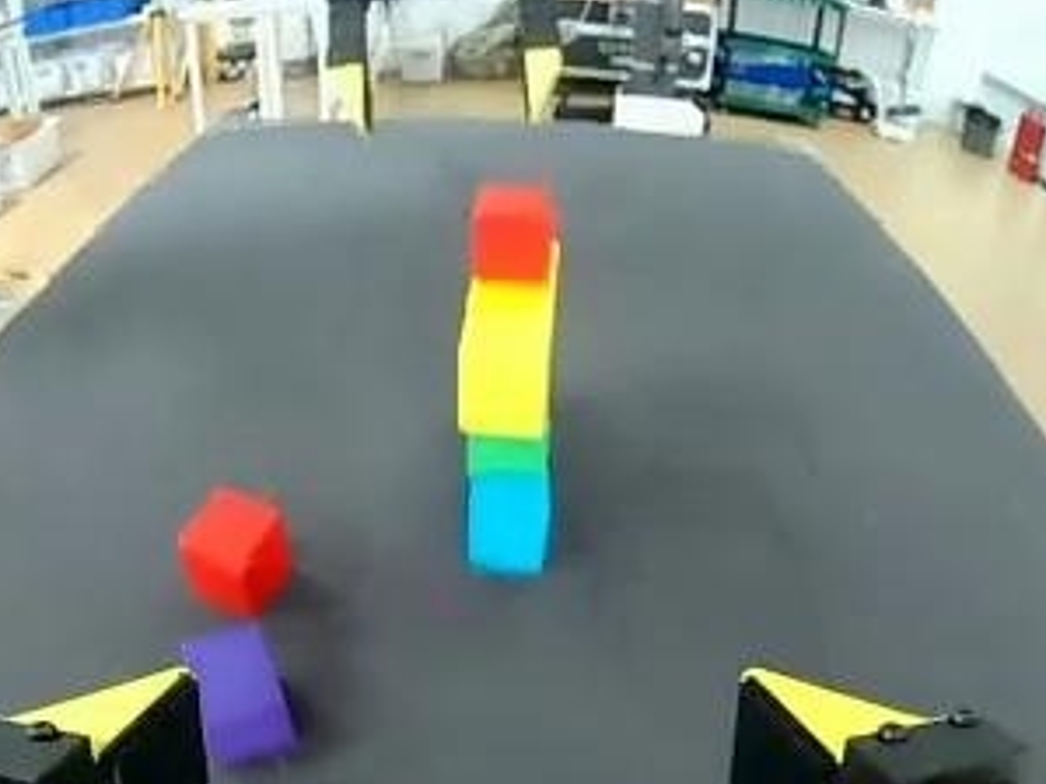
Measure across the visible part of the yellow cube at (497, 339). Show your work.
Actual size ≈ 3.0 cm
Endpoints: (463, 337), (551, 343)
Size in pixels = √((551 - 463)² + (343 - 337)²) = 88 px
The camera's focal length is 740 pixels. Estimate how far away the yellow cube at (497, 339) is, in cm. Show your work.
Distance = focal length · actual size / size in pixels = 740 · 3.0 / 88 = 25.2 cm
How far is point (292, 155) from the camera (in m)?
0.663
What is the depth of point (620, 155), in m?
0.677
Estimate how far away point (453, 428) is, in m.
0.356
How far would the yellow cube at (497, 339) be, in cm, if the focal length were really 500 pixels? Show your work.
Distance = focal length · actual size / size in pixels = 500 · 3.0 / 88 = 17.0 cm
